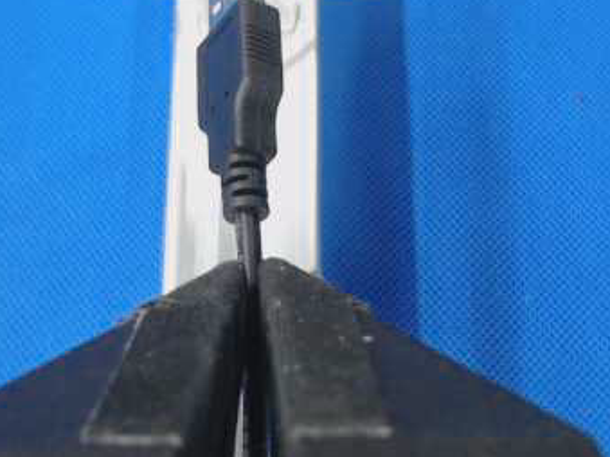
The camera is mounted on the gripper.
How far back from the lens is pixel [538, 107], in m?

approximately 0.268 m

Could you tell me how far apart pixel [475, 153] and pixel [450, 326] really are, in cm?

approximately 4.2 cm

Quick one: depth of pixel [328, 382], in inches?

approximately 4.1 in

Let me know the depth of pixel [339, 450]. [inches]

approximately 3.5 in

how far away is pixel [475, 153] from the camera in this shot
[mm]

approximately 262 mm

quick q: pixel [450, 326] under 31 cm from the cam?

yes

